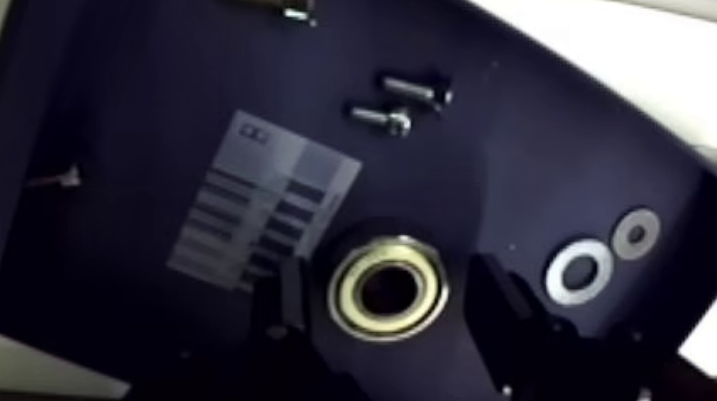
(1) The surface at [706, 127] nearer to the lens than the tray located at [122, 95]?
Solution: No.
